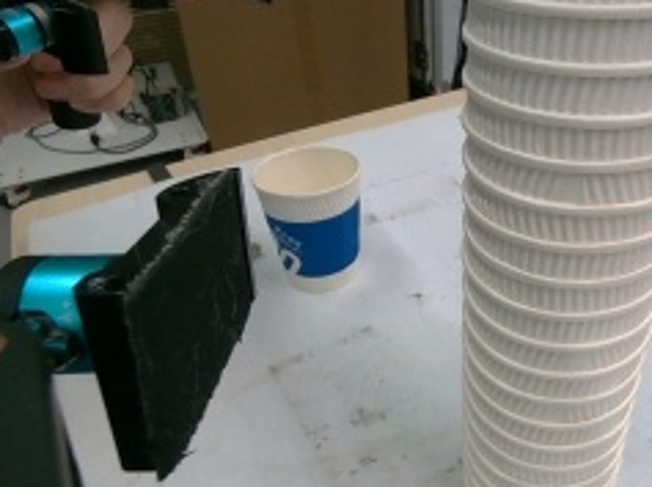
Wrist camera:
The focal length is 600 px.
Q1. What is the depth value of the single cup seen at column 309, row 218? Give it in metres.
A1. About 0.415 m

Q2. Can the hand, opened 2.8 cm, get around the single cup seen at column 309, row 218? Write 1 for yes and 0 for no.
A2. 0

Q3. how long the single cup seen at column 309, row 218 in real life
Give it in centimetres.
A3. About 10.5 cm

